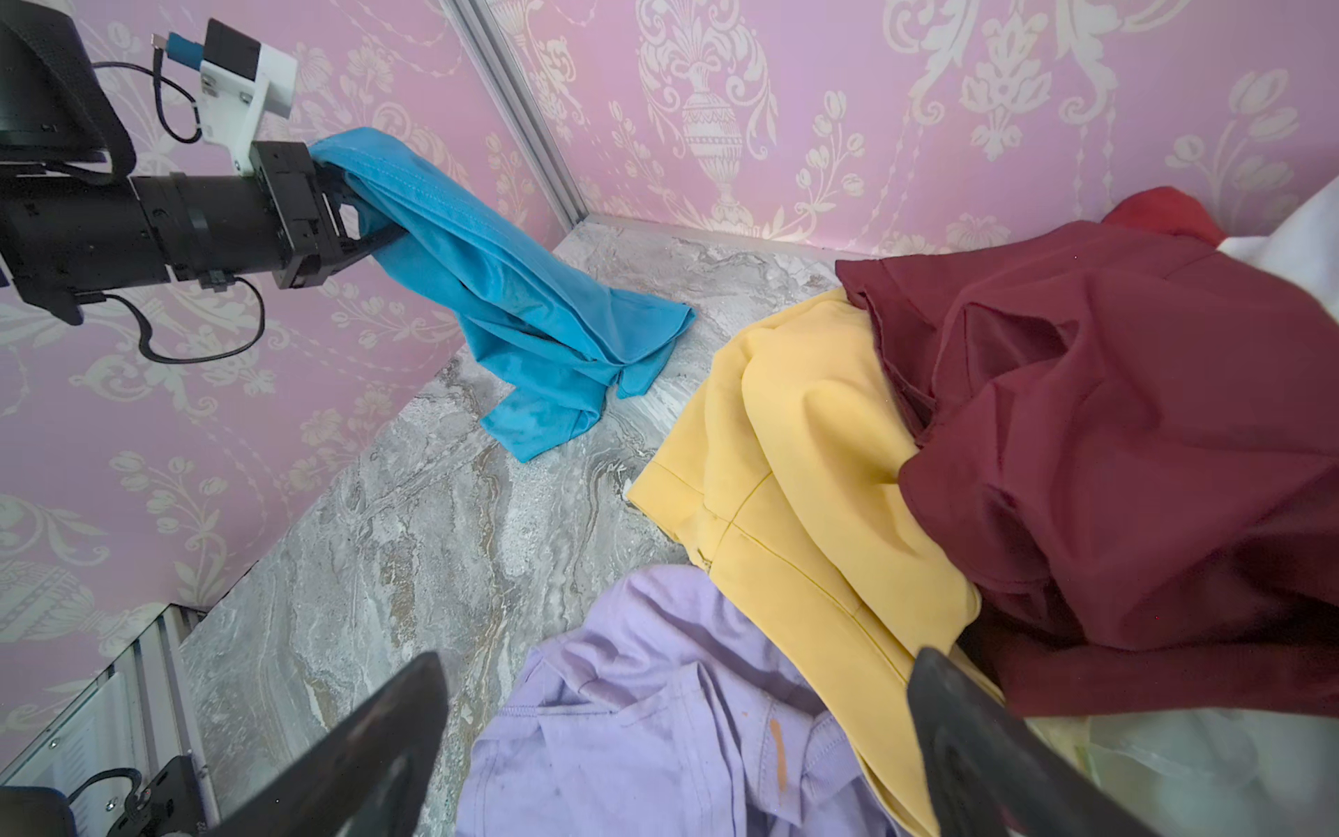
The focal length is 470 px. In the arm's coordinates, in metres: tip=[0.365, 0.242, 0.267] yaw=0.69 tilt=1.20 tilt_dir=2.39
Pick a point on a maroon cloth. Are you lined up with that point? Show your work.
Maroon cloth: pixel (1113, 376)
Spot straight below the gripper: (789, 771)
Error right in the picture: about 0.155 m
Error up in the picture: about 0.099 m
Picture right, in the arm's axes = (cos(yaw), sin(yaw)) = (cos(0.69), sin(0.69)) = (0.771, 0.637)
Picture up, in the arm's axes = (-sin(yaw), cos(yaw)) = (-0.637, 0.771)
Move = error right * picture right + error up * picture up = 0.155 * (0.771, 0.637) + 0.099 * (-0.637, 0.771) = (0.056, 0.175) m
Goal = tip + move = (0.365, 0.242) + (0.056, 0.175) = (0.421, 0.417) m
Length of the move = sqrt(0.056^2 + 0.175^2) = 0.184 m
Lined up (within 0.02 m)? 0.184 >= 0.02, so no
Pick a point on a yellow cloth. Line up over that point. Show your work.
Yellow cloth: pixel (816, 455)
Spot straight below the gripper: (789, 771)
Error right in the picture: about 0.044 m
Error up in the picture: about 0.114 m
Picture right, in the arm's axes = (cos(yaw), sin(yaw)) = (cos(0.69), sin(0.69)) = (0.771, 0.637)
Picture up, in the arm's axes = (-sin(yaw), cos(yaw)) = (-0.637, 0.771)
Move = error right * picture right + error up * picture up = 0.044 * (0.771, 0.637) + 0.114 * (-0.637, 0.771) = (-0.039, 0.116) m
Goal = tip + move = (0.365, 0.242) + (-0.039, 0.116) = (0.326, 0.358) m
Length of the move = sqrt((-0.039)^2 + 0.116^2) = 0.122 m
Lined up before the move (within 0.02 m)? 0.122 >= 0.02, so no
